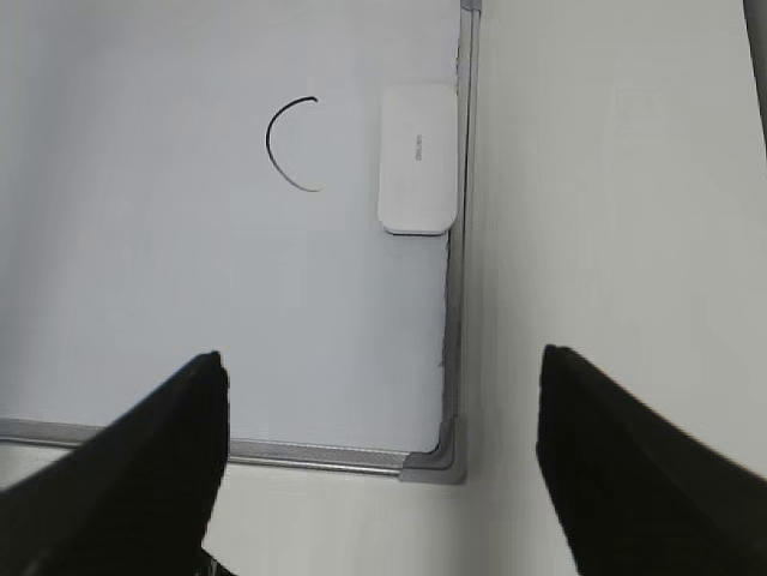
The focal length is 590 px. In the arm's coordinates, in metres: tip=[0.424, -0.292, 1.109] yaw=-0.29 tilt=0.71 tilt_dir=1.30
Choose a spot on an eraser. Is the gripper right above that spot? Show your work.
Eraser: at (417, 159)
Where the gripper would land: (381, 423)
Offset right in the picture ~ 0.031 m
Offset up in the picture ~ 0.210 m
Picture right, in the arm's axes = (cos(yaw), sin(yaw)) = (cos(-0.29), sin(-0.29)) = (0.958, -0.286)
Picture up, in the arm's axes = (-sin(yaw), cos(yaw)) = (0.286, 0.958)
Move = offset right * picture right + offset up * picture up = 0.031 * (0.958, -0.286) + 0.210 * (0.286, 0.958) = (0.090, 0.192) m
Target = tip + move = (0.424, -0.292) + (0.090, 0.192) = (0.514, -0.100) m
Length of the move = sqrt(0.090**2 + 0.192**2) = 0.212 m
Lined up (within 0.02 m)? 0.212 >= 0.02, so no
